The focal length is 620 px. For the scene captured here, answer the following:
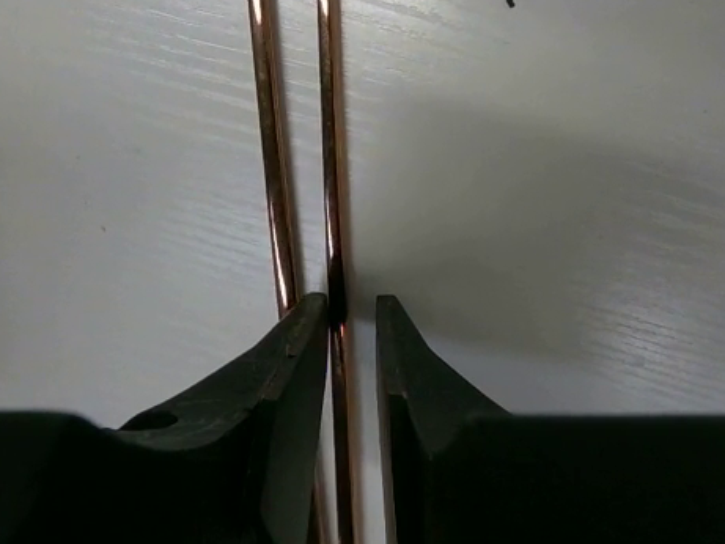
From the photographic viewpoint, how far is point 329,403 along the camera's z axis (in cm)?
16.7

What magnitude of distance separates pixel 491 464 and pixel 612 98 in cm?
10.6

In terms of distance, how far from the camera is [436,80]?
125 millimetres

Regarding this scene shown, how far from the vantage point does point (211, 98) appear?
136mm

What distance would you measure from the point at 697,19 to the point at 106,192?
136 millimetres

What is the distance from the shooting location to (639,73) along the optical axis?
11.6 cm

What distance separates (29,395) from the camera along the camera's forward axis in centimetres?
19.0

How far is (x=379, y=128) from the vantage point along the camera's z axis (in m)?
0.13

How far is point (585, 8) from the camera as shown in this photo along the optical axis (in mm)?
113

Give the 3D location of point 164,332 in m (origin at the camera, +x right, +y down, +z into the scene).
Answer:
(-0.053, 0.016, 0.168)

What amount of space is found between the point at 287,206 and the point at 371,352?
1.69 inches

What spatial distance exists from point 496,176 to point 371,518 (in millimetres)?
109

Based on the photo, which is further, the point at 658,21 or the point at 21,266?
the point at 21,266

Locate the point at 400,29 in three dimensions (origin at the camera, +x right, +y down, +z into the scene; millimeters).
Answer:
(8, -49, 122)

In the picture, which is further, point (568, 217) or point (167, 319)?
point (167, 319)

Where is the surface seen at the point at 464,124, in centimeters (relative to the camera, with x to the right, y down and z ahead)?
(2.1, -3.1, 12.7)

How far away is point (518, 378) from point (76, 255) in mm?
118

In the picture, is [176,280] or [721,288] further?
[176,280]

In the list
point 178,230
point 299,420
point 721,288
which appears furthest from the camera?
point 178,230

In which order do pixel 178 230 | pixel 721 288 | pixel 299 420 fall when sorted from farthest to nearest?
pixel 178 230, pixel 721 288, pixel 299 420

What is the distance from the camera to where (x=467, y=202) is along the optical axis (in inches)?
5.31

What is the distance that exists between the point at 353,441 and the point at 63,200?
99 mm

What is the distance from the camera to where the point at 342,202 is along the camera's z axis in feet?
0.46
